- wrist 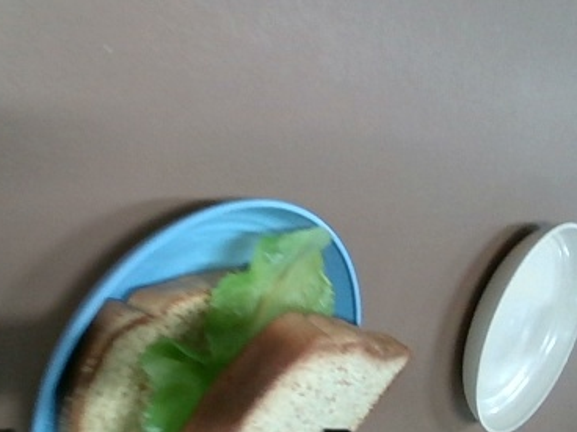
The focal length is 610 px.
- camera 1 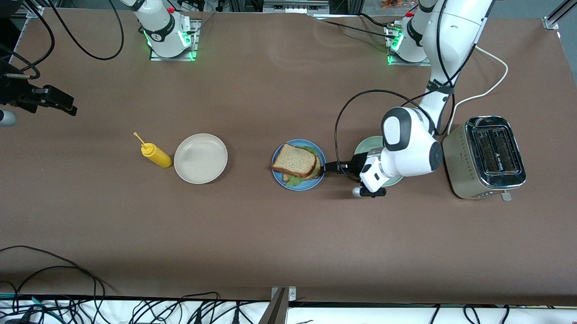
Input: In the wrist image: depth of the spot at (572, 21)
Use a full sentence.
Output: The distance between the lens and the spot at (572, 21) is 498 mm.
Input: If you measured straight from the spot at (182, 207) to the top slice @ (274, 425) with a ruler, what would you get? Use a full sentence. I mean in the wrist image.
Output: The distance from the spot at (182, 207) to the top slice @ (274, 425) is 104 mm.
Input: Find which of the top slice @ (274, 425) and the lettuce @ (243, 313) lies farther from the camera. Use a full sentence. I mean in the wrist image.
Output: From the camera's viewpoint, the farther of the top slice @ (274, 425) and the lettuce @ (243, 313) is the lettuce.
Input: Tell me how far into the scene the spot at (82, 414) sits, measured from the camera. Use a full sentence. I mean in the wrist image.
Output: The spot at (82, 414) has a depth from the camera of 241 mm.
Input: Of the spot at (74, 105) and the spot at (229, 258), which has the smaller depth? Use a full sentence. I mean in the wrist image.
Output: Of the spot at (74, 105) and the spot at (229, 258), the camera is closer to the spot at (74, 105).
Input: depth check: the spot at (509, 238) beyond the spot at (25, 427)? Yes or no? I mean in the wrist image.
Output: Yes
